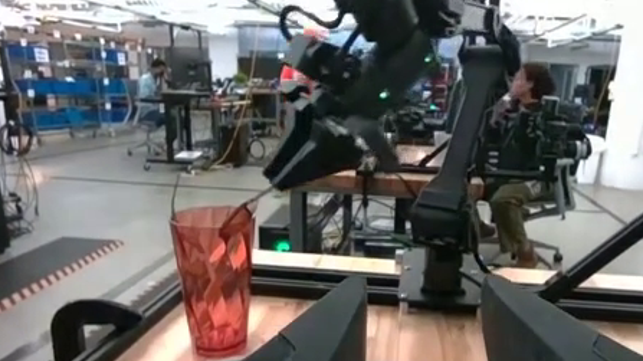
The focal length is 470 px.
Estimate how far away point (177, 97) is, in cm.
503.8
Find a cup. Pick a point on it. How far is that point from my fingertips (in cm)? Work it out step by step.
Where the fingertips would meet: at (430, 298), depth: about 11.0 cm
Cup: at (213, 229), depth: about 48.7 cm
Ahead = object depth - fingertip depth = 48.7 - 11.0 = 37.7 cm
Right of the fingertips: about -19.2 cm
Down from the fingertips: about -0.6 cm
Total distance = sqrt(ahead^2 + right^2 + down^2) = sqrt(37.7^2 + (-19.2)^2 + (-0.6)^2) = 42.3 cm
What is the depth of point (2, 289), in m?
2.47
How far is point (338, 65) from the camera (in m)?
0.42
